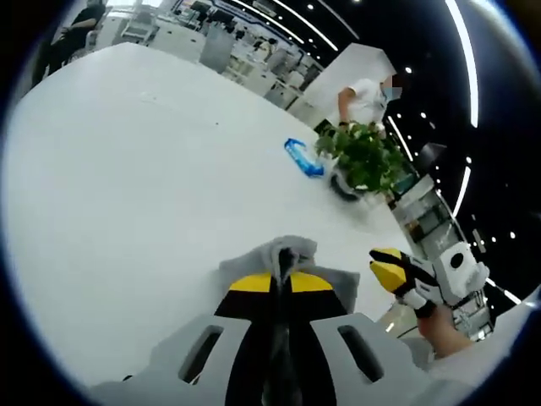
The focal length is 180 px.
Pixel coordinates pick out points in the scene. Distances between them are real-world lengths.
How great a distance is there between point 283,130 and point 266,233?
0.578m

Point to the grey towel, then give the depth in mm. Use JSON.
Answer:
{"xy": [283, 254], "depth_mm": 118}

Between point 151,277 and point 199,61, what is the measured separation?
1490 millimetres

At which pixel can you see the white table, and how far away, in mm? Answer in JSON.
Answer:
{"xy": [144, 169], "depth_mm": 229}

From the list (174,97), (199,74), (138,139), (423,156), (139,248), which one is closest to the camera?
(139,248)

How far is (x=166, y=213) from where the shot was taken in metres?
0.221

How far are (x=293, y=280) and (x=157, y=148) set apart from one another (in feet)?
1.053

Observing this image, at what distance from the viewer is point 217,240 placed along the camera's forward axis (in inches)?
9.94

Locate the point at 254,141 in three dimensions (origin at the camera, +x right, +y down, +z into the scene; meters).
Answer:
(-0.069, -0.167, 0.525)

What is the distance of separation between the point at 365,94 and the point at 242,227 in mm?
1682

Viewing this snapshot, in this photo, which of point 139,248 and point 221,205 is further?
point 221,205

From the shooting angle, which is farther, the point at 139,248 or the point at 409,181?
the point at 409,181

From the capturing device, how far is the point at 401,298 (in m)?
0.158

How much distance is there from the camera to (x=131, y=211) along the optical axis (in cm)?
18.2

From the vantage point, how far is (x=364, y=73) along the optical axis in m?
2.469

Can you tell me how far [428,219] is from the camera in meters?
4.462

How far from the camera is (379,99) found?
1.333 metres

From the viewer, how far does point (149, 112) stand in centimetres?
30.1

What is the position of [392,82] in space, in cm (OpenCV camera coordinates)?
(119.6, -118.7, 129.1)
